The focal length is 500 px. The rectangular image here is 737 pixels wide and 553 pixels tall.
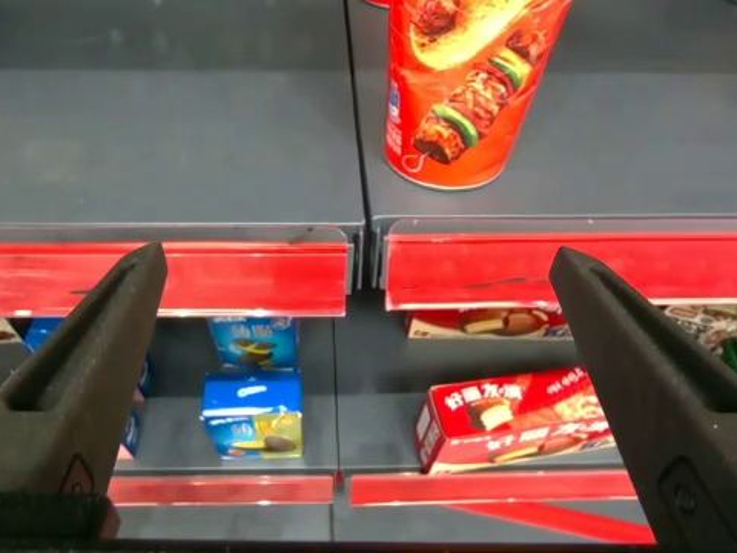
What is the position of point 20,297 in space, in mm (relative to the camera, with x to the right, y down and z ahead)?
(-176, 11, 239)

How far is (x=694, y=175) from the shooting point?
0.912ft

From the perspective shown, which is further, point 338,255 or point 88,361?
point 338,255

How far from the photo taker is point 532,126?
0.971ft

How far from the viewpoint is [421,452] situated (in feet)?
1.849

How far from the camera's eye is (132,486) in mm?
539

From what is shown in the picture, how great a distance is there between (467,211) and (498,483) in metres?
0.427

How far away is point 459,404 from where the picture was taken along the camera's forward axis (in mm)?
512

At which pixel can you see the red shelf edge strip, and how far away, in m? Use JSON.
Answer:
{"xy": [237, 277], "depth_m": 0.244}

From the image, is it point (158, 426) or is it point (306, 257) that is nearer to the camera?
point (306, 257)

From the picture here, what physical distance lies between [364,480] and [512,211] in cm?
40.8

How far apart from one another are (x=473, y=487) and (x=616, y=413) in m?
0.519

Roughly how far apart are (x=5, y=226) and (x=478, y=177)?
23.5 centimetres

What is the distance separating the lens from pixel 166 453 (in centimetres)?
54.5

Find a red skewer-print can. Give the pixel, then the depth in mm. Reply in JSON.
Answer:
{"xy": [459, 92], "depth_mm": 219}

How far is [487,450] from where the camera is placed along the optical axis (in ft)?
1.714

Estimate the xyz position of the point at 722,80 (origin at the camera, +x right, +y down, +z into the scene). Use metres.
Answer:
(0.223, -0.124, 0.335)

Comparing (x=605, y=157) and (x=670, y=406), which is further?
(x=605, y=157)

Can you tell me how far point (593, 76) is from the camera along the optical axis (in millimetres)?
332
